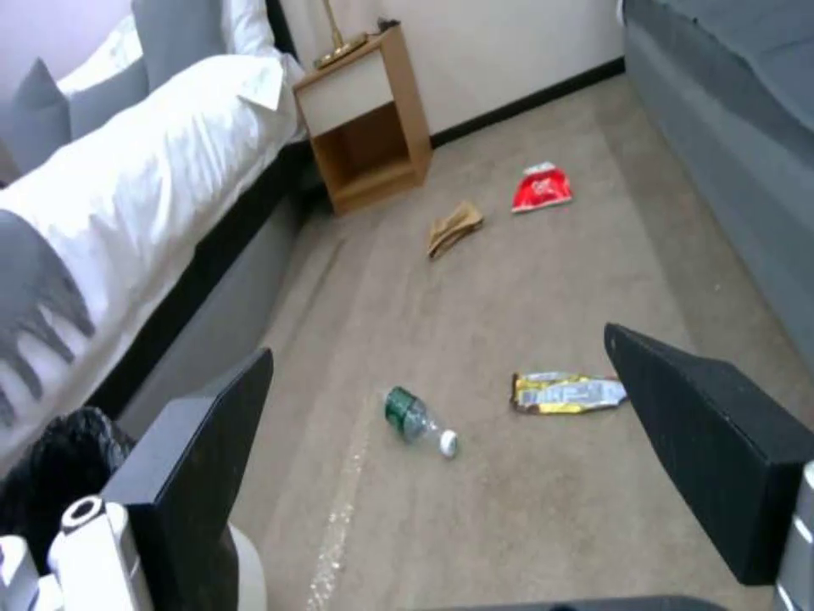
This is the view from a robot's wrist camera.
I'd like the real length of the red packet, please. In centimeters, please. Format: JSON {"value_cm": 14.3}
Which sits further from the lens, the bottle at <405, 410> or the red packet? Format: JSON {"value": "red packet"}
